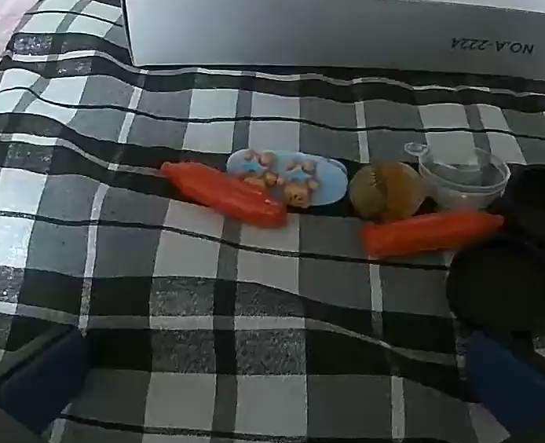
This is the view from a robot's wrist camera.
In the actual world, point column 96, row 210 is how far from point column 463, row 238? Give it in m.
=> 0.113 m.
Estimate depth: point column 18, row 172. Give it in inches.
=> 7.3 in.
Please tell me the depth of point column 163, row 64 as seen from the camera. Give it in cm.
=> 23.5 cm.
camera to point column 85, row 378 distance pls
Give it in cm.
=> 14.8 cm.
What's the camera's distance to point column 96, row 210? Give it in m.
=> 0.177 m.
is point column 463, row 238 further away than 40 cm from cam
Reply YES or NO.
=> NO.
